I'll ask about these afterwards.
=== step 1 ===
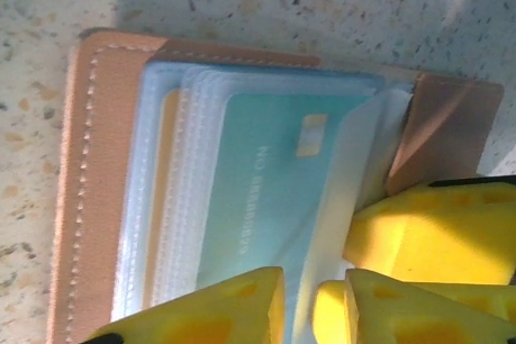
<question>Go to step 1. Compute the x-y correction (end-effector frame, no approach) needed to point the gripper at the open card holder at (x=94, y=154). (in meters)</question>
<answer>0.045m to the left and 0.028m up should do it.</answer>
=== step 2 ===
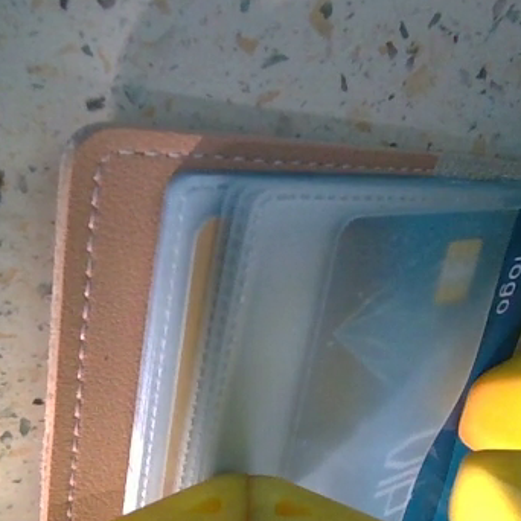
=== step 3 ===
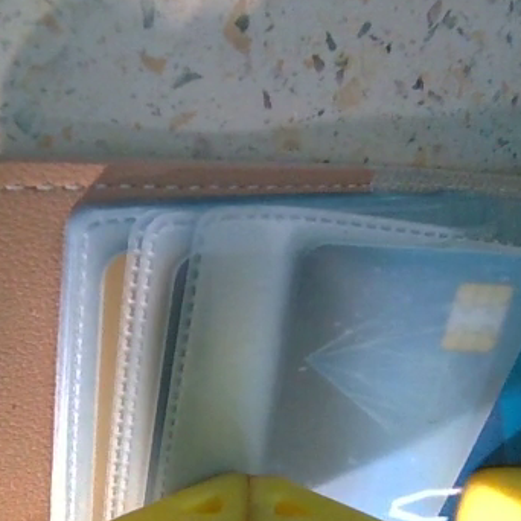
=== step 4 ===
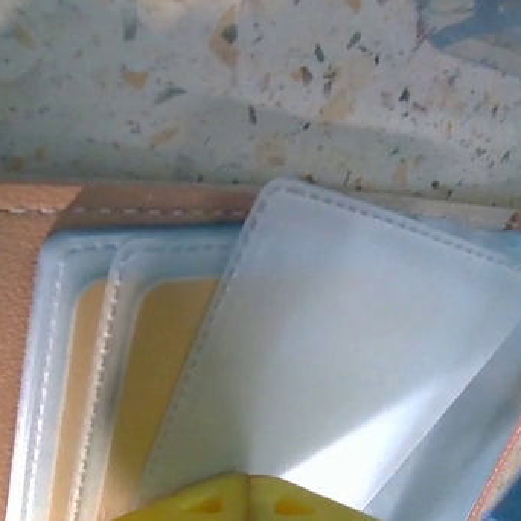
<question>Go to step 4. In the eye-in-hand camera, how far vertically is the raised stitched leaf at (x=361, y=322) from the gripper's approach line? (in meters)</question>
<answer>Approximately 0.022m up.</answer>
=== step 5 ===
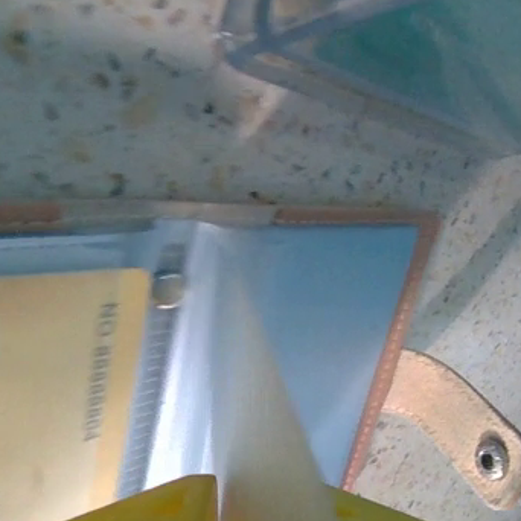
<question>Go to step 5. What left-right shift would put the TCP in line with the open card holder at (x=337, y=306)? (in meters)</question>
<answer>0.021m to the right.</answer>
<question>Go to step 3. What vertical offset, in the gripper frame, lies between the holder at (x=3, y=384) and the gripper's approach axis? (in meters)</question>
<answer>That's 0.031m up, gripper frame.</answer>
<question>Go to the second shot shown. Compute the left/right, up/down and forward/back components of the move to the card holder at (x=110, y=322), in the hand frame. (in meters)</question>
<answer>Approximately 0.018m to the left, 0.035m up and 0.002m back.</answer>
